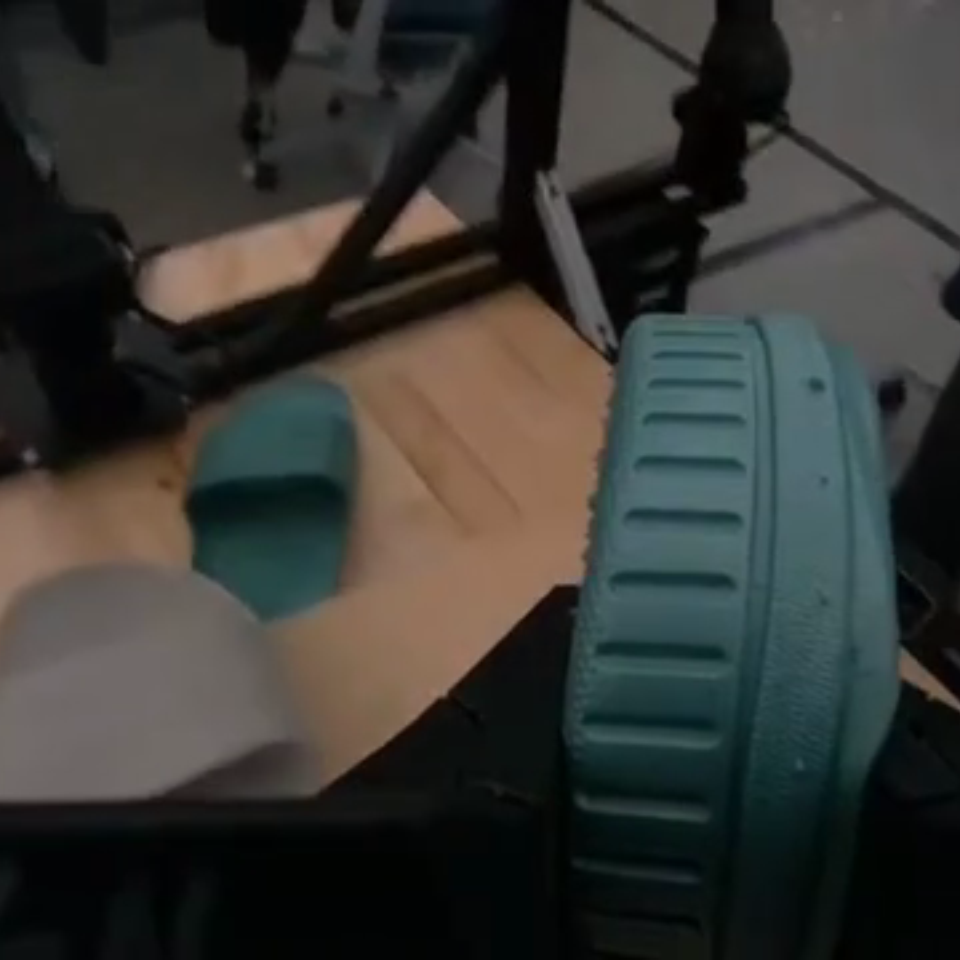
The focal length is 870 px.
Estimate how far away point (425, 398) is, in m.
0.677
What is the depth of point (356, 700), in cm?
36.3
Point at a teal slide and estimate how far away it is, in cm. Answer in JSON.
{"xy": [724, 798], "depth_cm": 6.7}
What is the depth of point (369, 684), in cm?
36.9
